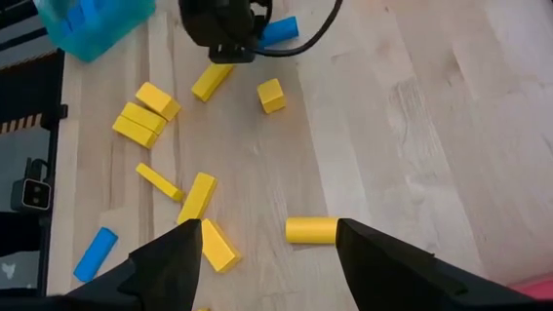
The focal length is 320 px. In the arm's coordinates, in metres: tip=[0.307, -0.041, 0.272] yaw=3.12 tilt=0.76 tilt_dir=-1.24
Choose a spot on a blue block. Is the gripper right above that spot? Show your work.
Blue block: at (105, 239)
Going straight down, the gripper lands at: (327, 272)
Offset right in the image: about -0.298 m
Offset up in the image: about 0.046 m
Image right, in the arm's axes = (cos(yaw), sin(yaw)) = (cos(3.12), sin(3.12)) = (-1.000, 0.022)
Image up, in the arm's axes = (-sin(yaw), cos(yaw)) = (-0.022, -1.000)
Move = offset right * image right + offset up * image up = -0.298 * (-1.000, 0.022) + 0.046 * (-0.022, -1.000) = (0.297, -0.053) m
Goal = tip + move = (0.307, -0.041) + (0.297, -0.053) = (0.604, -0.094) m
Length of the move = sqrt(0.297^2 + (-0.053)^2) = 0.302 m
Lined up (within 0.02 m)? 0.302 >= 0.02, so no
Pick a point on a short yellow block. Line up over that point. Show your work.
Short yellow block: at (150, 96)
Going straight down, the gripper lands at: (327, 272)
Offset right in the image: about -0.233 m
Offset up in the image: about 0.251 m
Image right, in the arm's axes = (cos(yaw), sin(yaw)) = (cos(3.12), sin(3.12)) = (-1.000, 0.022)
Image up, in the arm's axes = (-sin(yaw), cos(yaw)) = (-0.022, -1.000)
Move = offset right * image right + offset up * image up = -0.233 * (-1.000, 0.022) + 0.251 * (-0.022, -1.000) = (0.227, -0.256) m
Goal = tip + move = (0.307, -0.041) + (0.227, -0.256) = (0.534, -0.297) m
Length of the move = sqrt(0.227^2 + (-0.256)^2) = 0.342 m
Lined up to begin with (within 0.02 m)? 0.342 >= 0.02, so no
